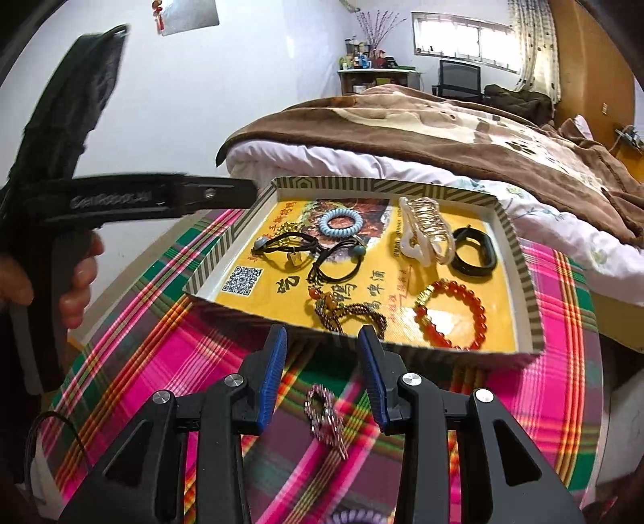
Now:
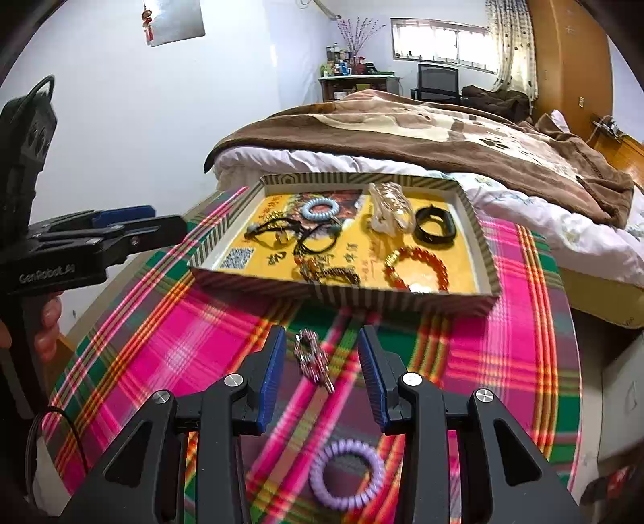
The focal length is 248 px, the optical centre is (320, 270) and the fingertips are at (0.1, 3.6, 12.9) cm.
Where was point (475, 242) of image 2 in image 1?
[516, 276]
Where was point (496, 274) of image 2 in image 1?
[539, 321]
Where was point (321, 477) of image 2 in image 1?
out of view
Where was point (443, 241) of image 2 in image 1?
[481, 273]
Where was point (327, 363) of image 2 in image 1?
[342, 424]
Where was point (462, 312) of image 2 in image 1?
[498, 366]
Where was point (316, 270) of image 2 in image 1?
[335, 307]
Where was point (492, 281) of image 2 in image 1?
[535, 331]
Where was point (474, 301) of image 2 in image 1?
[515, 358]
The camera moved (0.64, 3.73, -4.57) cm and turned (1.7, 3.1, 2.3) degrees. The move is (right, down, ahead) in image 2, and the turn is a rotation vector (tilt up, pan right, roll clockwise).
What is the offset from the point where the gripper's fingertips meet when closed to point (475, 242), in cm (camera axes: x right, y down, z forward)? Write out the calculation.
In image 1: (516, 276)
Lens distortion: too large to triangulate
Depth by eye ≈ 25.3 cm
Right of the camera ≈ 18.5 cm
Down from the camera ≈ -3.4 cm
Offset = (right, down, depth) − fingertips = (18.5, -3.4, 25.3) − (0.1, 3.6, 12.9) = (18.4, -7.0, 12.4) cm
Would closing now pinch that exact spot? no
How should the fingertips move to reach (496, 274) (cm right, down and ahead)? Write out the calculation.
In image 1: (539, 321)
Lens distortion: too large to triangulate
Depth by eye ≈ 19.1 cm
Right of the camera ≈ 16.6 cm
Down from the camera ≈ 0.3 cm
Offset = (right, down, depth) − fingertips = (16.6, 0.3, 19.1) − (0.1, 3.6, 12.9) = (16.5, -3.3, 6.2) cm
Would closing now pinch that exact spot? no
